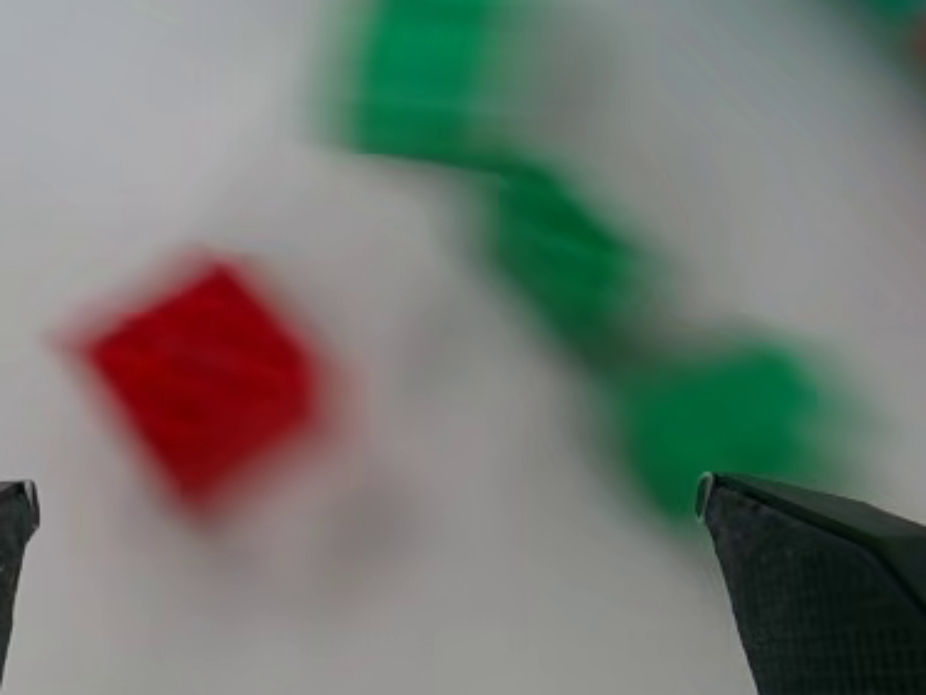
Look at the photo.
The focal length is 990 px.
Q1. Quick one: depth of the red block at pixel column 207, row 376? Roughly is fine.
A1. Roughly 16 centimetres from the viewpoint.

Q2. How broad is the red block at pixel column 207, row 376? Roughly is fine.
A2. That'd be about 3 centimetres.

